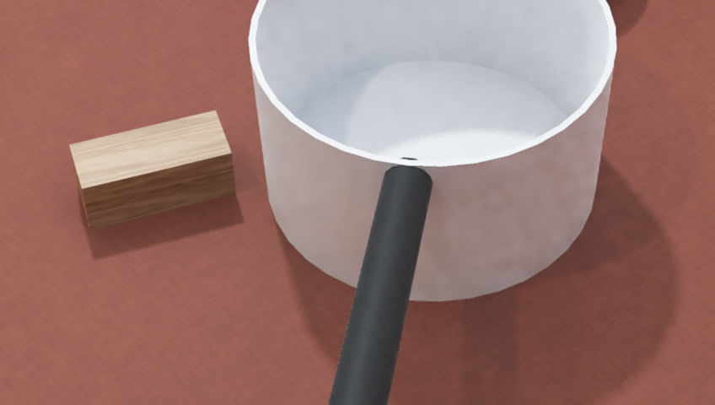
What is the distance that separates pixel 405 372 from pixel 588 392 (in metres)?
0.083

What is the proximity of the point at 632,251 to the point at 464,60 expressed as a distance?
0.495 ft

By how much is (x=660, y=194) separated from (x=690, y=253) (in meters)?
0.040

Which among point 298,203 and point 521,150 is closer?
point 521,150

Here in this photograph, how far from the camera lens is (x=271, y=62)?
880mm

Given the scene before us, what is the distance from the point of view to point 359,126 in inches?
36.36

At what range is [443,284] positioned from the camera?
0.840 m

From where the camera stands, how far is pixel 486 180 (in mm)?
789

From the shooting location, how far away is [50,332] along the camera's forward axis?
84.2 centimetres

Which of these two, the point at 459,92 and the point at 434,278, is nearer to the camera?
the point at 434,278

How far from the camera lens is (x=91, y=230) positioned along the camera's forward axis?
34.84 inches

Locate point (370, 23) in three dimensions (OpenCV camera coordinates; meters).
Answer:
(0.007, -0.093, 0.930)

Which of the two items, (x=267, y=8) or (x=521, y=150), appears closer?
(x=521, y=150)

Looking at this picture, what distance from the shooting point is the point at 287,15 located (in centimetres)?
88.3

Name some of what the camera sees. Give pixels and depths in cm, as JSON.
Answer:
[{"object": "pot", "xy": [428, 111], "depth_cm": 92.9}]

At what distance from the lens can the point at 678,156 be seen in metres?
0.909

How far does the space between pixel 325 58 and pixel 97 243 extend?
0.503 ft

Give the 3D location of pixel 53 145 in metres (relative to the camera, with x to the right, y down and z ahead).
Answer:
(-0.156, -0.029, 0.925)
